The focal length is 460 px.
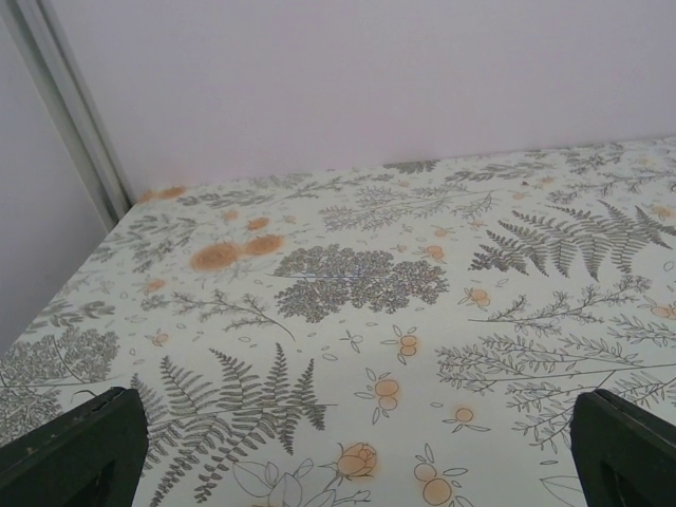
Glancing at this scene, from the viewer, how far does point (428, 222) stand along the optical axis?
380mm

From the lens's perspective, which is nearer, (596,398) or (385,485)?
(596,398)

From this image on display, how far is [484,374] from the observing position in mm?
245

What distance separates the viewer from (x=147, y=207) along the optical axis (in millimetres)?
478

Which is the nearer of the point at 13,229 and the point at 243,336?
the point at 243,336

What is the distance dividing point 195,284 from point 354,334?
139mm

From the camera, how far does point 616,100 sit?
0.438 m

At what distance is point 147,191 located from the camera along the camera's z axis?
515 millimetres

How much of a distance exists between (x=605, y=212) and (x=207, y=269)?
0.320 meters

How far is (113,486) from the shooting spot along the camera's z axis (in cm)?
8.6

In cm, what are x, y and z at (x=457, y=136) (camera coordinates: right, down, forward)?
(12.4, -12.0, 46.8)

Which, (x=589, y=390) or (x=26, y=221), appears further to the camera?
(x=26, y=221)

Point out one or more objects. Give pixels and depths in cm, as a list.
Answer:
- metal post (70, 115): 44.7 cm

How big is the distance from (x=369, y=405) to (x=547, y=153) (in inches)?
13.65

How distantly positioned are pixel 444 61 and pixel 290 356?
0.314 metres

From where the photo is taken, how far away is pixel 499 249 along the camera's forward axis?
0.335 m

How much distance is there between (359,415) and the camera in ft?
0.770

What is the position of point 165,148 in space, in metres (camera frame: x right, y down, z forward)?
(-0.183, -0.112, 0.489)
